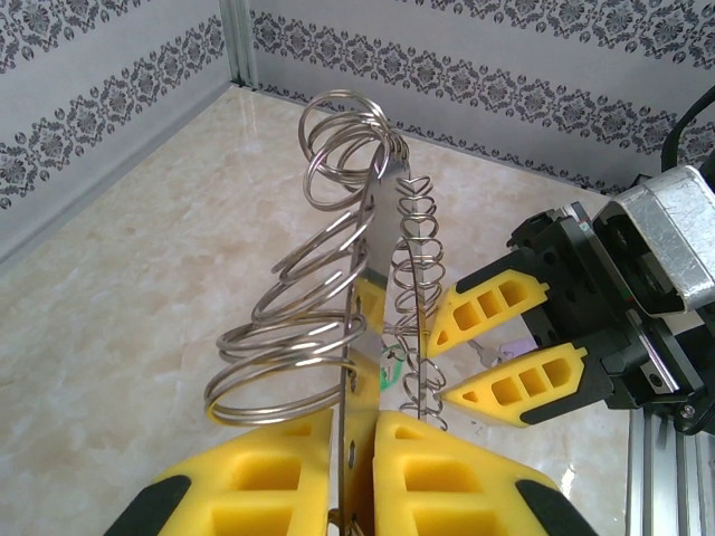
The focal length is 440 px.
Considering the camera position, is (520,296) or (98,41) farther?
(98,41)

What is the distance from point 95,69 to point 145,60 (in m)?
0.09

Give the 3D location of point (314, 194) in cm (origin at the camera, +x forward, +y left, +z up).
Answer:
(62.9, 5.1, 11.0)

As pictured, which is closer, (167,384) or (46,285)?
(167,384)

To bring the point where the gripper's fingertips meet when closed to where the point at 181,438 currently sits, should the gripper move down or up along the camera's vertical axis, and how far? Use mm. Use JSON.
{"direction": "down", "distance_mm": 122}

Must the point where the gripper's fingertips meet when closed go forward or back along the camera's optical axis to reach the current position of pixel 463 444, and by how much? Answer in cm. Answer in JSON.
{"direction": "back", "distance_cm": 2.0}

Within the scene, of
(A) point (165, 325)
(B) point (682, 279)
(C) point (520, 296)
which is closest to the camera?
(B) point (682, 279)

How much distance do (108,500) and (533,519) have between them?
0.43 m

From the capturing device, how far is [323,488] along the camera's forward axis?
61mm

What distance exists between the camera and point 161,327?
0.48 meters

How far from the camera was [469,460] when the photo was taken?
69 millimetres

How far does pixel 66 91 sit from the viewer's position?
0.56 meters

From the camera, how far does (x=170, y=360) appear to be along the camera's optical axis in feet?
1.51

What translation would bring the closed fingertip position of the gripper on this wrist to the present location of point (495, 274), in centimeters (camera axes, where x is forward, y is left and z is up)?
(10.5, -6.5, 3.3)

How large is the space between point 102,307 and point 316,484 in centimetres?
51.4

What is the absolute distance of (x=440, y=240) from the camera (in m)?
0.58

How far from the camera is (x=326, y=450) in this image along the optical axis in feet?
0.24

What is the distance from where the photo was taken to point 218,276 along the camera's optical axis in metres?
0.53

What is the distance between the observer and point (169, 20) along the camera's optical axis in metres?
0.67

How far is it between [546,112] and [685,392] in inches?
23.82

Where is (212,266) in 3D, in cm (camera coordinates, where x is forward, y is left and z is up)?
(54.0, 16.9, 0.7)

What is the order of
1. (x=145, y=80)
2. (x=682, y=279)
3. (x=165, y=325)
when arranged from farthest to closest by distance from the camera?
1. (x=145, y=80)
2. (x=165, y=325)
3. (x=682, y=279)

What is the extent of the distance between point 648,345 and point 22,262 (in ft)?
2.06

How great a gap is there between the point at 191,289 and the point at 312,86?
499mm

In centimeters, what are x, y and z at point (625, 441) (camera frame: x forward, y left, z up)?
(42.5, -26.9, -16.6)

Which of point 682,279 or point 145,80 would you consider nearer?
point 682,279

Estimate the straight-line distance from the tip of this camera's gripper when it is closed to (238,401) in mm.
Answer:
371
